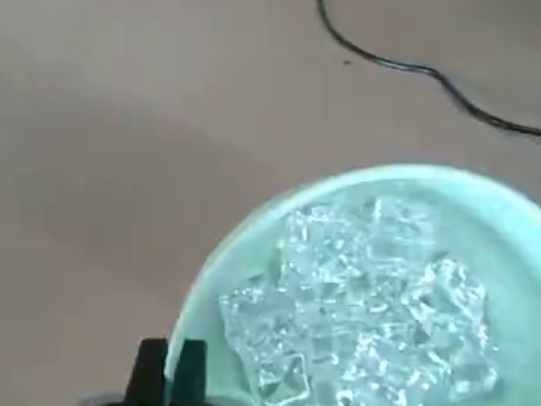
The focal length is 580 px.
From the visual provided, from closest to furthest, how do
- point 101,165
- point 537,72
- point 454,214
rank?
point 454,214 → point 537,72 → point 101,165

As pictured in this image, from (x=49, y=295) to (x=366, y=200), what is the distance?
0.356 metres

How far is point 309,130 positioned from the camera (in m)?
0.425

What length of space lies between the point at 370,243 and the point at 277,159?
257mm

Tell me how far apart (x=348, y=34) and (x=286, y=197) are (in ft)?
0.978

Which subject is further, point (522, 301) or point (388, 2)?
point (388, 2)

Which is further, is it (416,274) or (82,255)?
(82,255)

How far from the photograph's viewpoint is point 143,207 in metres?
0.441

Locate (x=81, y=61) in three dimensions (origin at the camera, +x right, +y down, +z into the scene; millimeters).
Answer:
(-152, -114, 447)

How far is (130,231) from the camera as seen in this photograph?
17.43 inches

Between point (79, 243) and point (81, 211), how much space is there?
0.025m

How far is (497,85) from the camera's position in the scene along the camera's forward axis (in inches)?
16.06

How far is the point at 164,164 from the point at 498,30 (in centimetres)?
25.5

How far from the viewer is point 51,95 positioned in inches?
17.72

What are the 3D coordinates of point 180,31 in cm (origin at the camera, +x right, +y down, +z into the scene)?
(-7.0, -13.2, 43.7)

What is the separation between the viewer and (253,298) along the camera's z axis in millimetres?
175

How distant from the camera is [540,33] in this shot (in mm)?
405

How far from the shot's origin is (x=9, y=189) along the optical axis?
455mm

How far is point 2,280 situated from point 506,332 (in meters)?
0.403

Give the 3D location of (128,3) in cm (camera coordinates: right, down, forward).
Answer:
(-11.2, -15.8, 44.2)

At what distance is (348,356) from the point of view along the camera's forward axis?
18.3 cm

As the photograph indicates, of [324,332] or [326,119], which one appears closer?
[324,332]

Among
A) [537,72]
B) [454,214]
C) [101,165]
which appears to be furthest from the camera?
[101,165]
